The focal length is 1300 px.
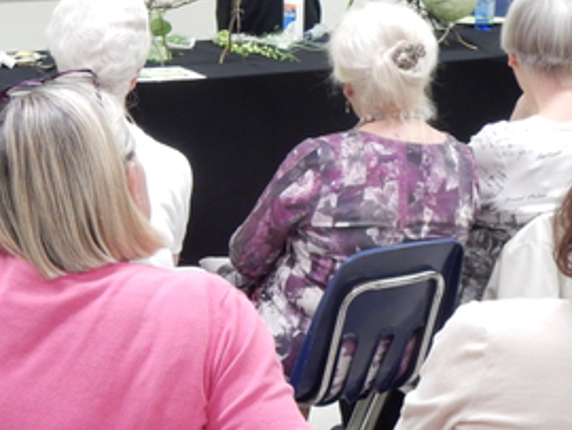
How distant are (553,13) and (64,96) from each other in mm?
1737

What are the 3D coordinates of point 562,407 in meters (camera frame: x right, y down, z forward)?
(0.31, 0.21, 1.48)

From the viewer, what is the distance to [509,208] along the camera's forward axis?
281 centimetres

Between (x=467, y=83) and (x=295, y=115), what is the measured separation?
629 mm

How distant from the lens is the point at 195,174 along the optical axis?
3.88 metres

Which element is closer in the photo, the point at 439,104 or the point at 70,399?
the point at 70,399

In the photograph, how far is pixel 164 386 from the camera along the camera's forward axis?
1376 mm

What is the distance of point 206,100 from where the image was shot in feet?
12.4

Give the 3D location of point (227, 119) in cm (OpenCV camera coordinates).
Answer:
(-17, -28, 384)

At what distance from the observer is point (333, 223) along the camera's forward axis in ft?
8.33

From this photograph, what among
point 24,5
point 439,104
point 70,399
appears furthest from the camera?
point 24,5

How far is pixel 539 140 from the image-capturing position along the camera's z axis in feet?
9.15

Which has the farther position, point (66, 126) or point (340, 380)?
point (340, 380)

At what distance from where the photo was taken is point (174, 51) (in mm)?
4165

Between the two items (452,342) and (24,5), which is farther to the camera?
(24,5)

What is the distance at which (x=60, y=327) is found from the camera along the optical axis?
4.57 feet

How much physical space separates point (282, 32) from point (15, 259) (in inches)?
122

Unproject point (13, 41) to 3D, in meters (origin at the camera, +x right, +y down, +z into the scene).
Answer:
(-1.20, -0.77, 5.66)

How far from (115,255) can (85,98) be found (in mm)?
193

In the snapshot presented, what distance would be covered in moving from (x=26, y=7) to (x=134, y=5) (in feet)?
9.63

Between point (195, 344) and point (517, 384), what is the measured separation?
0.38 m

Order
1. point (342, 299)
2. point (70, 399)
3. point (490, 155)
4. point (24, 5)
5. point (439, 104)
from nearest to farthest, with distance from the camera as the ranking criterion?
point (70, 399) → point (342, 299) → point (490, 155) → point (439, 104) → point (24, 5)

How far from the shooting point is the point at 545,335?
1.50 m
